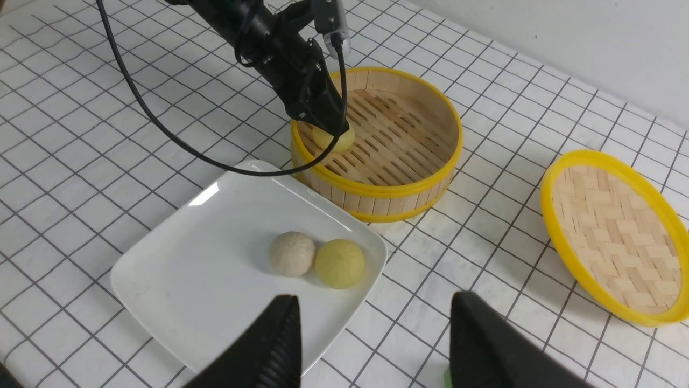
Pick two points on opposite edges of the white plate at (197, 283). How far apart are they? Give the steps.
True span ~ 24.1 cm
Edges: (178, 358), (314, 192)
Span in pixels = sqrt((314 - 178)**2 + (358 - 192)**2) = 215 px
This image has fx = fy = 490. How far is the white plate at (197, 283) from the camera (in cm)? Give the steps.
Depth = focal length * true span / span in pixels = 490 * 24.1 / 215 = 54.9 cm
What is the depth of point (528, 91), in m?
0.79
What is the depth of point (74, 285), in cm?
53.8
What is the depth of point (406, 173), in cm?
62.6
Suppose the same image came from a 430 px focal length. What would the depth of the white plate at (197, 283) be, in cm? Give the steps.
Depth = focal length * true span / span in pixels = 430 * 24.1 / 215 = 48.2 cm
